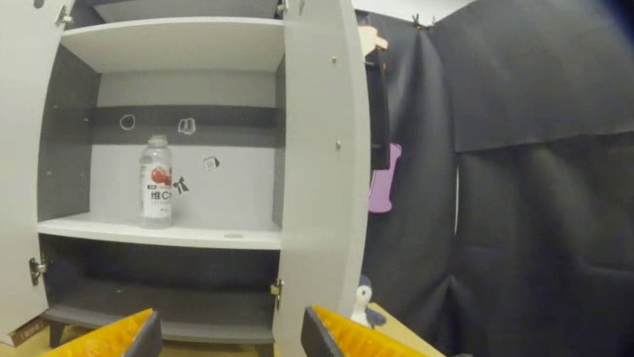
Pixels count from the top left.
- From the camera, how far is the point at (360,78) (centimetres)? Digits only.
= 26.3
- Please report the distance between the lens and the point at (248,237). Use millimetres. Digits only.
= 526
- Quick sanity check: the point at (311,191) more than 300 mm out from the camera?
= yes
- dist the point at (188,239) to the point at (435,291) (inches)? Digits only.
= 43.9
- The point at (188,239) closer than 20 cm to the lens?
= no
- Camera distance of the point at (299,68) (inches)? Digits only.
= 17.2
